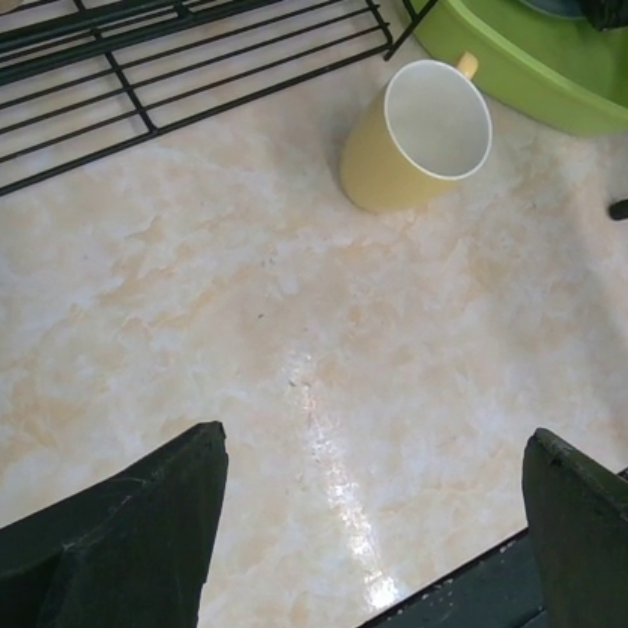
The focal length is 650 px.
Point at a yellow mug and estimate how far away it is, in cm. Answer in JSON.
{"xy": [398, 157], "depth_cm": 40.5}
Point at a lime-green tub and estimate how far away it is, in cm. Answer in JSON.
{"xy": [594, 101], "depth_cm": 51.5}
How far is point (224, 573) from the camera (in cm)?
42.3
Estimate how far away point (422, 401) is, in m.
0.504
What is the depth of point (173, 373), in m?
0.425
